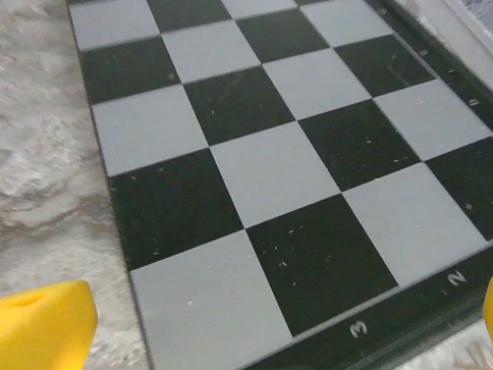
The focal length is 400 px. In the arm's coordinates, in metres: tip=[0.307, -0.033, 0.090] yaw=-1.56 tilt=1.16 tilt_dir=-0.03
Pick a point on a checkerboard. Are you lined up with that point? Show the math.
Checkerboard: pixel (299, 172)
Where the gripper would land if it went straight down: (283, 340)
Error right in the picture ≈ 0.007 m
Error up in the picture ≈ 0.062 m
Picture right, in the arm's axes = (cos(yaw), sin(yaw)) = (cos(-1.56), sin(-1.56)) = (0.011, -1.000)
Picture up, in the arm's axes = (-sin(yaw), cos(yaw)) = (1.000, 0.011)
Move = error right · picture right + error up · picture up = 0.007 · (0.011, -1.000) + 0.062 · (1.000, 0.011) = (0.062, -0.006) m
Goal = tip + move = (0.307, -0.033) + (0.062, -0.006) = (0.369, -0.039) m
Distance to move = √(0.062² + (-0.006)²) = 0.062 m
Lined up (within 0.02 m)? 0.062 ≥ 0.02, so no
